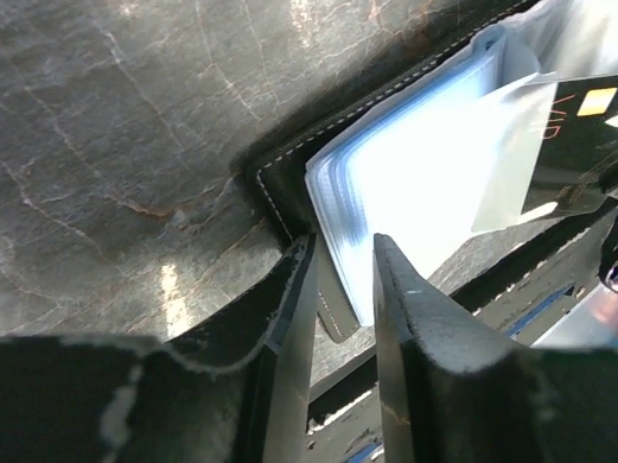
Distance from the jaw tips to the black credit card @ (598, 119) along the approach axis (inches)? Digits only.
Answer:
1.3
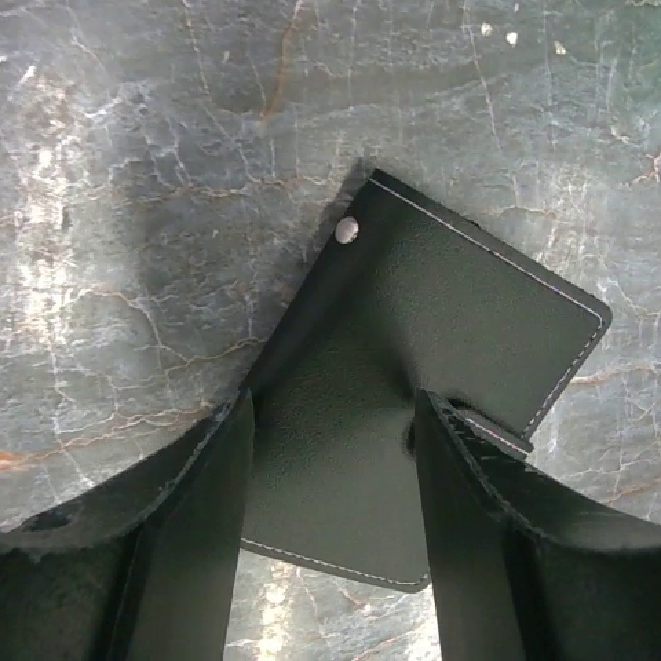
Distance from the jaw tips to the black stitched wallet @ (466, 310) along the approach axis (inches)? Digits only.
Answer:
0.9
